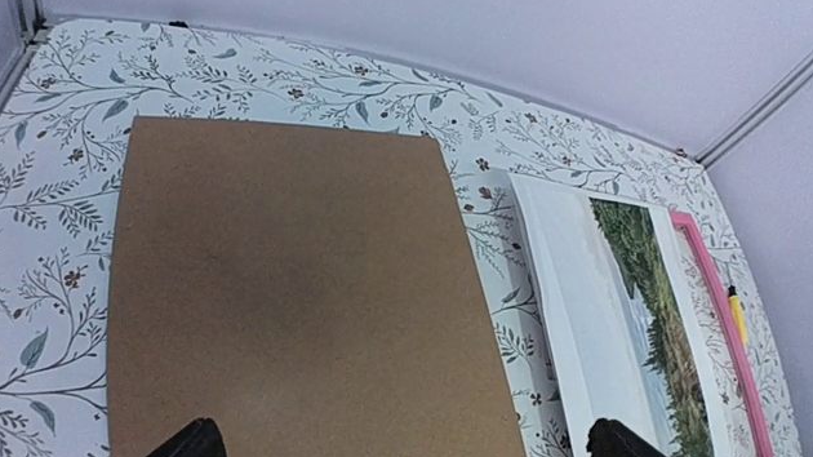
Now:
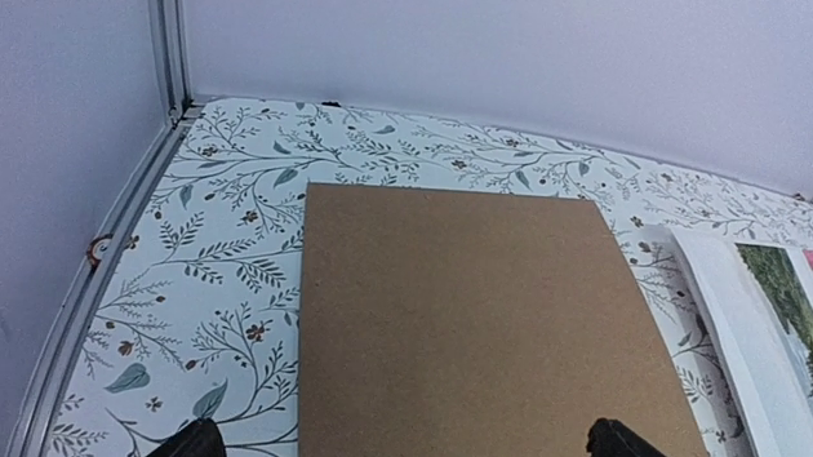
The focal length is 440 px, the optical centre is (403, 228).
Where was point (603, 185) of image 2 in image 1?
[453, 121]
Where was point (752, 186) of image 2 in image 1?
[630, 135]
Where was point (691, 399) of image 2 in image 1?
[506, 359]
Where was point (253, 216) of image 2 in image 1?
[79, 154]
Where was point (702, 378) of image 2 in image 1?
[524, 338]
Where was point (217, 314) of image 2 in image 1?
[40, 261]
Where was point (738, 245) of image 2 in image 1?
[593, 200]
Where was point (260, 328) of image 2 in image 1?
[76, 274]
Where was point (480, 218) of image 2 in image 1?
[304, 155]
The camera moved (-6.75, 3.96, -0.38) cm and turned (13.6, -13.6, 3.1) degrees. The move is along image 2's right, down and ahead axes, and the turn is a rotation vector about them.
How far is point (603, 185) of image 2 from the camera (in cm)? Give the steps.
Match in image 1: (453, 121)
Lens distortion: too large to triangulate
Depth by eye ~ 48.6 cm
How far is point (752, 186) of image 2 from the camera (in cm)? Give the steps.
Match in image 1: (630, 135)
Lens distortion: too large to triangulate
Depth by eye ~ 58.5 cm
